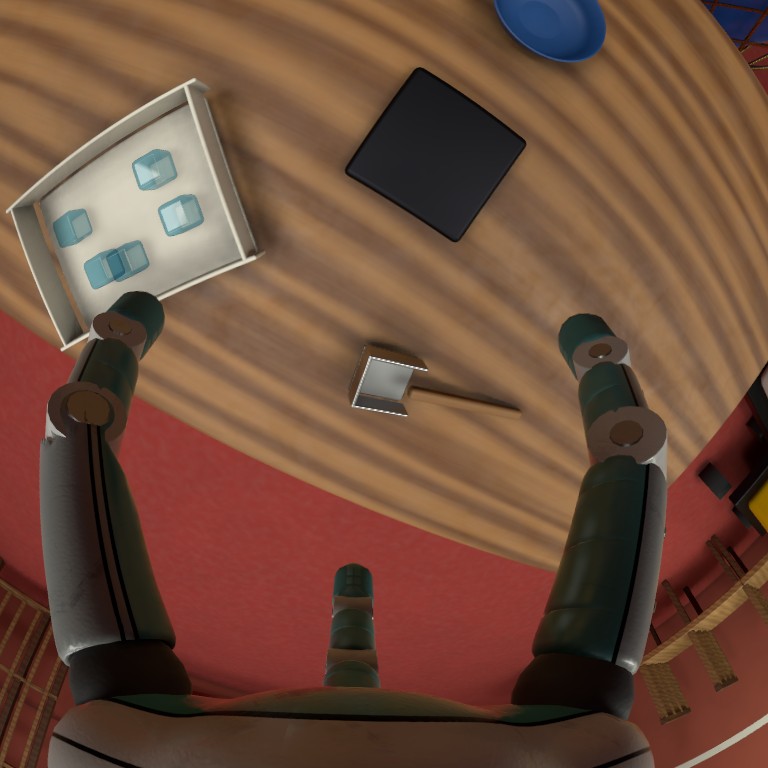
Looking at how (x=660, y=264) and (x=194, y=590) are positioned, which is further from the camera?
(x=194, y=590)

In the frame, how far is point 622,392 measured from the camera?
0.079 meters

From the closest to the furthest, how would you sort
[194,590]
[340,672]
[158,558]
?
[340,672] < [158,558] < [194,590]

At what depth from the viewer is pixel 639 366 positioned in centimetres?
41.1

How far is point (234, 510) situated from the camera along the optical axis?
1.516 metres

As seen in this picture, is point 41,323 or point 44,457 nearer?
point 44,457

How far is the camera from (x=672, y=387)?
1.408ft

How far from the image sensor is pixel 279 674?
7.812 ft

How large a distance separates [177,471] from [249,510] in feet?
1.113

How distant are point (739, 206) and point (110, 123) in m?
0.713

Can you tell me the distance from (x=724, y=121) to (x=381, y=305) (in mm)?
482

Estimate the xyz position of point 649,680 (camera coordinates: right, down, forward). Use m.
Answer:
(1.892, 2.113, 1.785)

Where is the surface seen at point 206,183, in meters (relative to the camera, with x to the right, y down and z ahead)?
(-0.156, -0.177, 0.292)

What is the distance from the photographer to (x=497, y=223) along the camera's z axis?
333 millimetres

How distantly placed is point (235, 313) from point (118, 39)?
324 mm

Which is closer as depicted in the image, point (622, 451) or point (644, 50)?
point (622, 451)

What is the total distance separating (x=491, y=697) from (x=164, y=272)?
14.328ft

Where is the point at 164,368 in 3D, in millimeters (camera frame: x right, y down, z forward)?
(-236, -17, 379)

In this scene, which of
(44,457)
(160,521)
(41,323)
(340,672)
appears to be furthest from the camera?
(160,521)

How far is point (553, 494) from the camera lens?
0.496 m

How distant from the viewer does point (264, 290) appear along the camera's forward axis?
1.149ft

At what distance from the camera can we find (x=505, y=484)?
1.571 feet

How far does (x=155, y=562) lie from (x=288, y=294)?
202.1 cm
